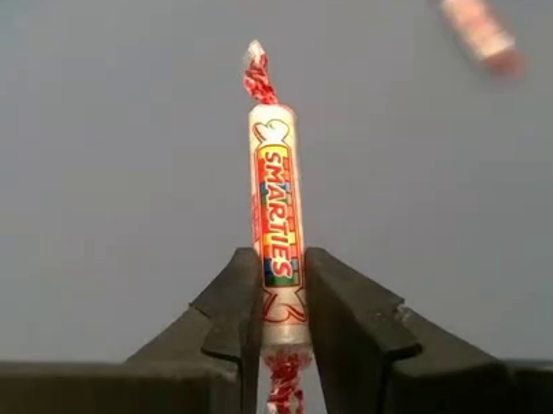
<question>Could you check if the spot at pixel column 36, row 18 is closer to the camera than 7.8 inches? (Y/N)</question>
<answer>N.</answer>
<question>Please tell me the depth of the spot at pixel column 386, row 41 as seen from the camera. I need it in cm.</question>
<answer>Close to 28.4 centimeters.</answer>
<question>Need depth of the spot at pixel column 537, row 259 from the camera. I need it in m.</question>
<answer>Its depth is about 0.214 meters.</answer>
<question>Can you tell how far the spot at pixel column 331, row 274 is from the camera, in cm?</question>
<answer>I'd estimate 9.1 centimeters.</answer>
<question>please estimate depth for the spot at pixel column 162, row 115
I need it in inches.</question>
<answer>Its depth is about 9.0 inches.</answer>
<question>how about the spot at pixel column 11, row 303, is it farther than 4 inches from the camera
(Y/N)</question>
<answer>Y.</answer>
